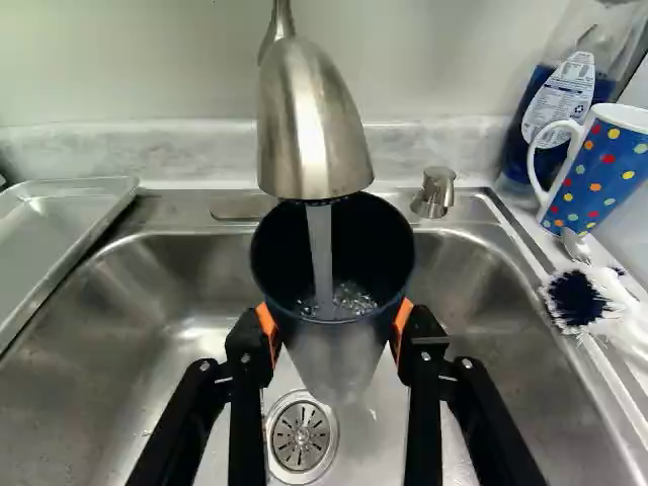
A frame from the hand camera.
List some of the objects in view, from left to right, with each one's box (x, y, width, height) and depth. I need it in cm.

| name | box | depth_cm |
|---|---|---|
| stainless steel sink | [0, 189, 641, 297] | 27.8 |
| brushed metal faucet | [257, 0, 117, 199] | 9.3 |
| metal sink strainer | [266, 390, 72, 95] | 36.2 |
| brushed metal faucet | [410, 167, 47, 52] | 32.9 |
| blue dish soap bottle | [496, 0, 152, 206] | 26.9 |
| metal spoon | [561, 227, 31, 38] | 28.0 |

